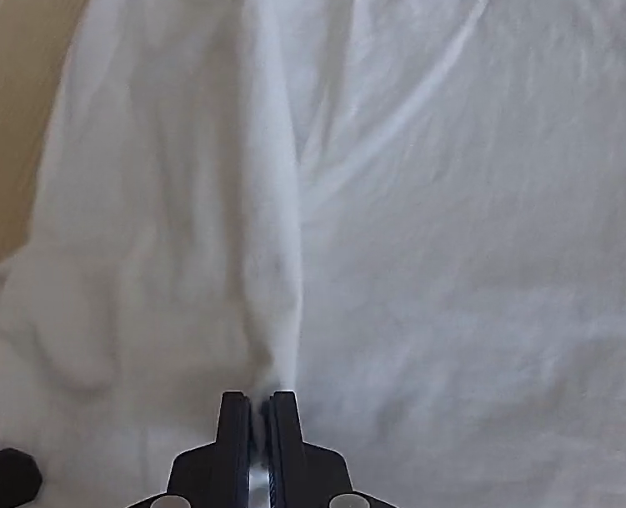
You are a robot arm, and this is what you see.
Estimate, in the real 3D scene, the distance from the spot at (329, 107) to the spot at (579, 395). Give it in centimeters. around 10.0 centimeters
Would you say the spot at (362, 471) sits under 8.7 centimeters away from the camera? no
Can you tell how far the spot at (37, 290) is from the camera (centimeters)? around 15.7 centimeters
